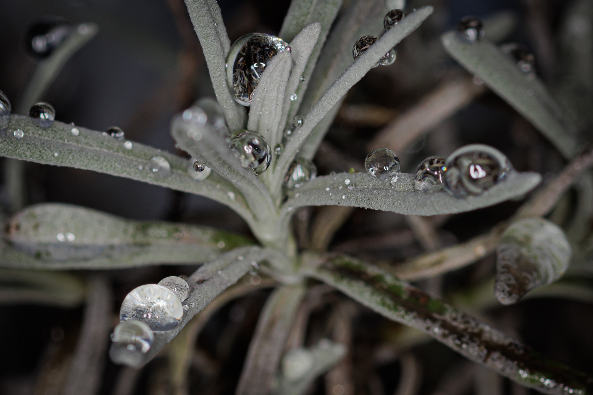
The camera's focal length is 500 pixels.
Input: So how far away from us is the narrow pointed leaf seen at x=514, y=88 in this picture? No need to be exact. Write numbers in words.
Output: three centimetres
